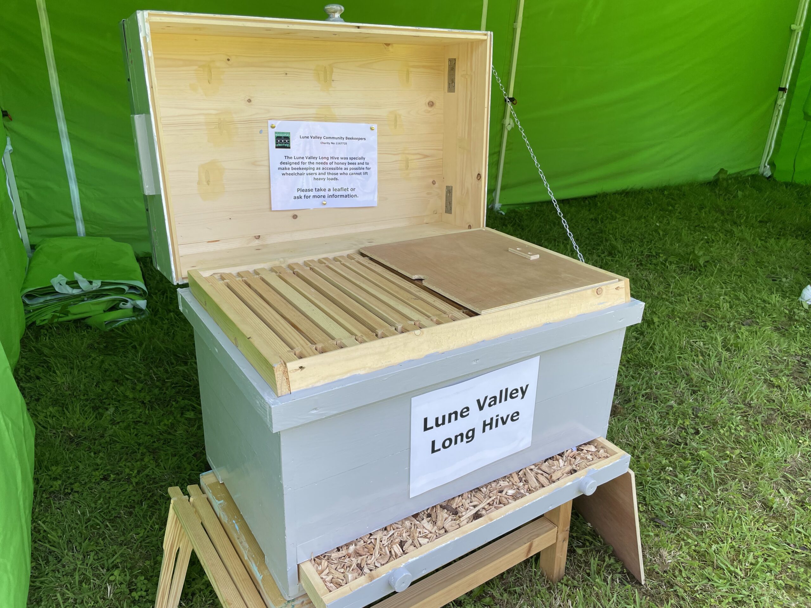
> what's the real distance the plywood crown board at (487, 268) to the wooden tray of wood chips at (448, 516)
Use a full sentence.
In the real scene, the plywood crown board at (487, 268) and the wooden tray of wood chips at (448, 516) are separated by 0.56 m, point to point.
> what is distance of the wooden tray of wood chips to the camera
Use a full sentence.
Judging by eye, the wooden tray of wood chips is 1.67 m from the camera.
